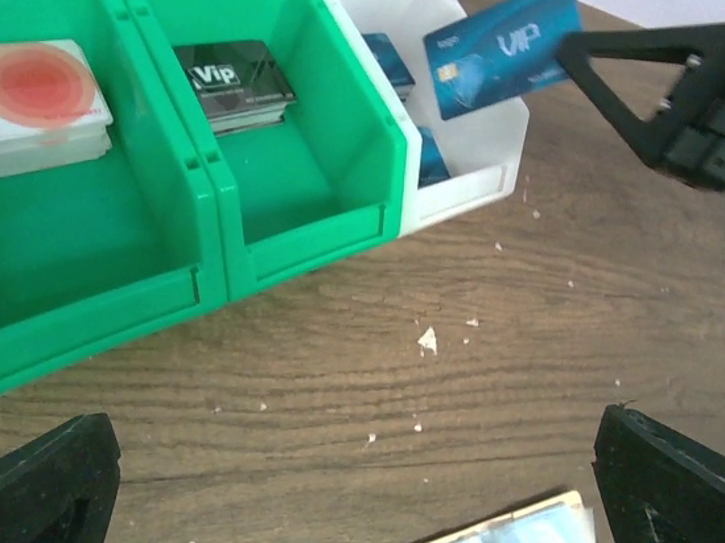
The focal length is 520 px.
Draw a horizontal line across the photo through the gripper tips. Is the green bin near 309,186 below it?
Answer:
no
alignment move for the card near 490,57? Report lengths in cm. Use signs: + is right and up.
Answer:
[7.6, 5.0]
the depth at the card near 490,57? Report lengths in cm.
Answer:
28.9
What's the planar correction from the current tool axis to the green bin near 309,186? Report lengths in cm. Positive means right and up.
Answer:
[-3.1, -3.6]
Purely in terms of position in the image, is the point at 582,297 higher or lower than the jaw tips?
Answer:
higher
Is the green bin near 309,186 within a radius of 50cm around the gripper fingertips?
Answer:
yes
